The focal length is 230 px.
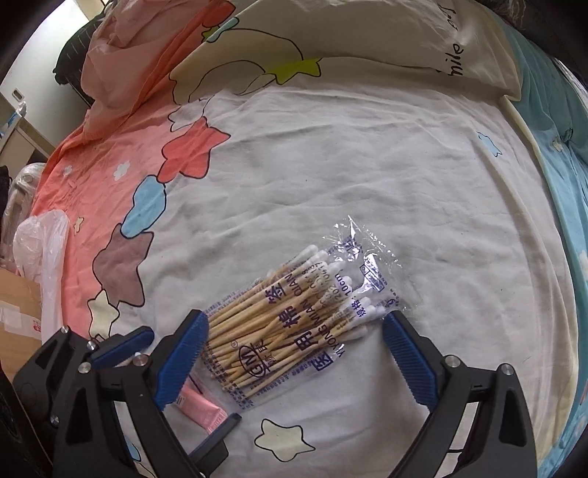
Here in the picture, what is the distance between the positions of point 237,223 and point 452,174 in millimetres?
155

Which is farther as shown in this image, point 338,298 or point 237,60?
point 237,60

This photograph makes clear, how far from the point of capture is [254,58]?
194 mm

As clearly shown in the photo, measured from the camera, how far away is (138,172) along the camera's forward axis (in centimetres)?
18.8

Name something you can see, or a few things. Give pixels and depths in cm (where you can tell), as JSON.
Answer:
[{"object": "white plastic bag", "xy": [44, 250]}, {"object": "wrinkled white bedsheet", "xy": [330, 165], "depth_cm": 14.3}, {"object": "pink tube", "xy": [202, 408], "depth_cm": 10.5}, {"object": "pillow", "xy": [367, 33]}]

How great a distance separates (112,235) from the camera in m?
0.168

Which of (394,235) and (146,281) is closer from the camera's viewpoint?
(394,235)

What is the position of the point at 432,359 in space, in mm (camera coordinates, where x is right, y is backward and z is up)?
(51, -66, -40)

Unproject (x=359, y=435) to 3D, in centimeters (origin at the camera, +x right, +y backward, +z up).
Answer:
(3.5, -8.8, -9.9)

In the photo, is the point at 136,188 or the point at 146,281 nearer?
the point at 146,281

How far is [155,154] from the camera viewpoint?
0.624 ft

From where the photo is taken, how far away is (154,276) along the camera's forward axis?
0.143 meters

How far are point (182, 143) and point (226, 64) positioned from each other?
0.439 feet

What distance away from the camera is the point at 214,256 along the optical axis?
13.8 cm

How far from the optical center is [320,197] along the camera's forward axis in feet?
0.450

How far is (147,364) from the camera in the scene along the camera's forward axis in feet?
0.207

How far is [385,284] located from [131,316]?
7.09 inches

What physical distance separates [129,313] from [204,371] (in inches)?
3.23
